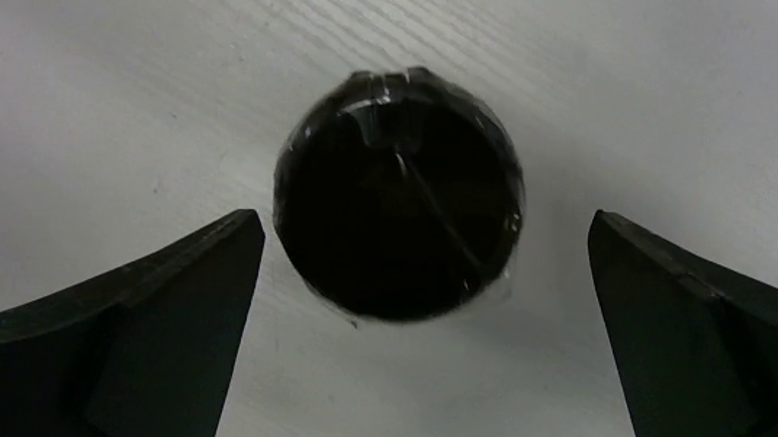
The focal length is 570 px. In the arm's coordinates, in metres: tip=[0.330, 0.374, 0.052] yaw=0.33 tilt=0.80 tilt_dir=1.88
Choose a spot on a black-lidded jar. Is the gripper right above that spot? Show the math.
Black-lidded jar: pixel (398, 193)
Where the gripper would land: (421, 223)
Gap right in the picture ≈ -0.004 m
Gap up in the picture ≈ 0.016 m
Picture right, in the arm's axes = (cos(yaw), sin(yaw)) = (cos(0.33), sin(0.33)) = (0.946, 0.324)
Picture up, in the arm's axes = (-sin(yaw), cos(yaw)) = (-0.324, 0.946)
Move = gap right × picture right + gap up × picture up = -0.004 × (0.946, 0.324) + 0.016 × (-0.324, 0.946) = (-0.009, 0.014) m
Goal = tip + move = (0.330, 0.374) + (-0.009, 0.014) = (0.321, 0.388) m
Distance to move = √((-0.009)² + 0.014²) = 0.017 m
Lined up (within 0.02 m)? 0.017 < 0.02, so yes
